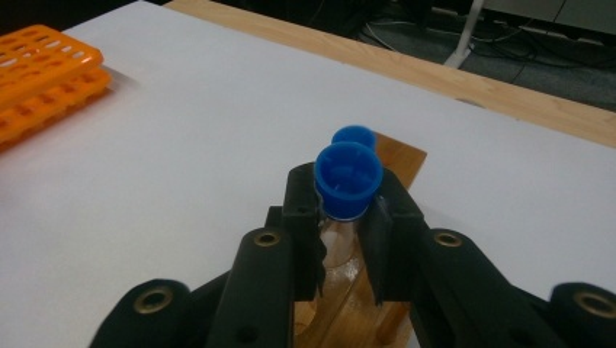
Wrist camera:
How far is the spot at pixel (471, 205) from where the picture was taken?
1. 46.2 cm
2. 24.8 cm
2
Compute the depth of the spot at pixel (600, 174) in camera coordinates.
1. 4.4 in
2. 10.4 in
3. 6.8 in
2
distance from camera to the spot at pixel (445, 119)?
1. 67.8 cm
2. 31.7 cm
2
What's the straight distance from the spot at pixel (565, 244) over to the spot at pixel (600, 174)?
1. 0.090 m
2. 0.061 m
1
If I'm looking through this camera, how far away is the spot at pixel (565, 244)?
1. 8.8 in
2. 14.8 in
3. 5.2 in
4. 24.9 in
1
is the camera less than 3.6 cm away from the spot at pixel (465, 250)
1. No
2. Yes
1
